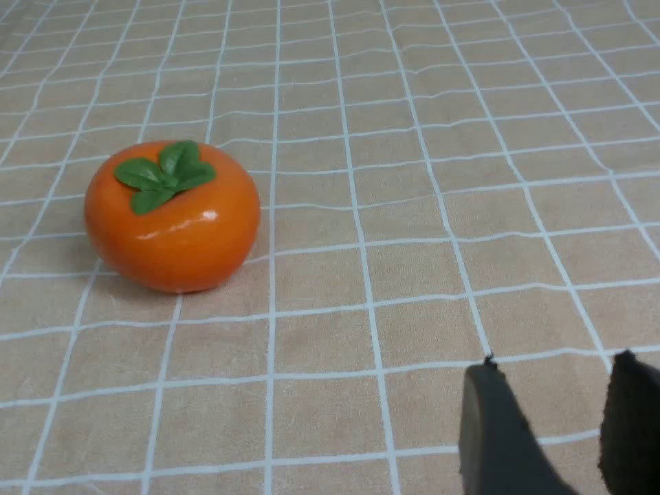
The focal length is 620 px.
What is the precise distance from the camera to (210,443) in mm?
252

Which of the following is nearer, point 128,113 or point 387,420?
point 387,420

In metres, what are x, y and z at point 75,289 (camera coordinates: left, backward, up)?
(0.134, -0.326, -0.022)

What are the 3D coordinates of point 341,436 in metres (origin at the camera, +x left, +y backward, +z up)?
(-0.005, -0.250, -0.076)

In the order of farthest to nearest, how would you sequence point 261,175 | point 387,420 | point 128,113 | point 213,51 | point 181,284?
point 213,51 → point 128,113 → point 261,175 → point 181,284 → point 387,420

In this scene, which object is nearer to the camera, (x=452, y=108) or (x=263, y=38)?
(x=452, y=108)

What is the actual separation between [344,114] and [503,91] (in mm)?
111

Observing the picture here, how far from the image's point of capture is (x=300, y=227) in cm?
34.9

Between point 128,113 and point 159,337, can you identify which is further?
point 128,113

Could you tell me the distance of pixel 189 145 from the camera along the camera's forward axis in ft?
1.04

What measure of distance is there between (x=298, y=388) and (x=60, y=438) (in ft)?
0.34

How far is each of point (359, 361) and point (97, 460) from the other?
11.7cm

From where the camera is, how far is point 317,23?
0.56 meters

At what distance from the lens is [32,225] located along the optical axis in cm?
37.3

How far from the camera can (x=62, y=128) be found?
460 mm

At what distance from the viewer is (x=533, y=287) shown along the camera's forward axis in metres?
0.30

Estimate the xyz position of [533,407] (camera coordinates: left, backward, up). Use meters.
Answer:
(-0.082, -0.253, -0.064)

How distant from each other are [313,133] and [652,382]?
345 millimetres

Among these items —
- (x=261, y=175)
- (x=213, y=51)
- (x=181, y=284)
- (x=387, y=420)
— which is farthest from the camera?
(x=213, y=51)

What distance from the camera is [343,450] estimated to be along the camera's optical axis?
0.24 m

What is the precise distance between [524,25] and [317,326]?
1.155 ft

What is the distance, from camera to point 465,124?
1.353ft
